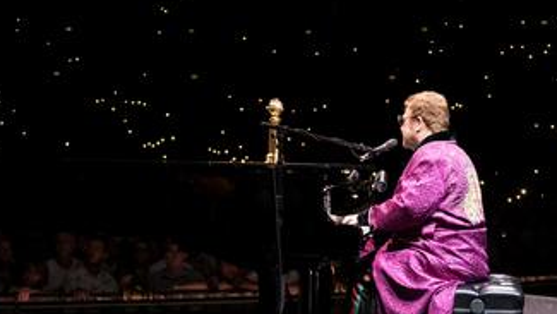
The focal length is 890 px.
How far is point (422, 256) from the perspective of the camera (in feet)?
13.4

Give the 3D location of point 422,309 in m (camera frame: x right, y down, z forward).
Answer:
(0.64, 0.68, 4.05)

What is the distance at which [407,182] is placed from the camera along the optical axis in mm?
4054

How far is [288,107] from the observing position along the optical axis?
26.3ft

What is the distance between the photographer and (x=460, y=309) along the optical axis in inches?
159

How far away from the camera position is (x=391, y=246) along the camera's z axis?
4275 mm

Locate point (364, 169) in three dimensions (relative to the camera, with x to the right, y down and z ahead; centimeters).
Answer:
(41, 6, 434)

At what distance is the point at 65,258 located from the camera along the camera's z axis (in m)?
6.62

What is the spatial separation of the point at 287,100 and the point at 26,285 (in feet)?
9.31

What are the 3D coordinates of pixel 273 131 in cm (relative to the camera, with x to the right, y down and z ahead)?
(-3, -13, 434)

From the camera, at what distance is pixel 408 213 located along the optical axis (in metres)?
4.02

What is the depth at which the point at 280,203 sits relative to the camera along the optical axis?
4290mm

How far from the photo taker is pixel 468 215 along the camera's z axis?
412 centimetres
